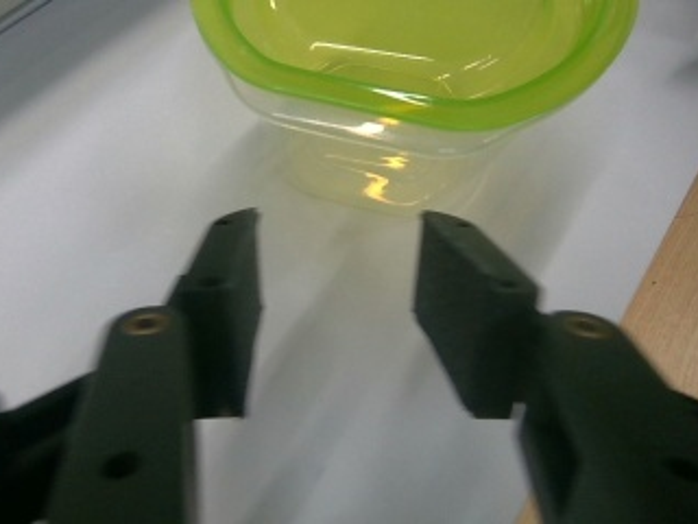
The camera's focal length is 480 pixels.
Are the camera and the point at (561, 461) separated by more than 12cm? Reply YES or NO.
NO.
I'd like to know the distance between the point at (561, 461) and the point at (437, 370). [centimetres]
6.9cm.
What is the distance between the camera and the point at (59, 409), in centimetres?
6.7cm.
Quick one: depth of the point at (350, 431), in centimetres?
12.7cm.
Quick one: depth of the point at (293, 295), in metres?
0.143m.
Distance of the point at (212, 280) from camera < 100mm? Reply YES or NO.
YES.
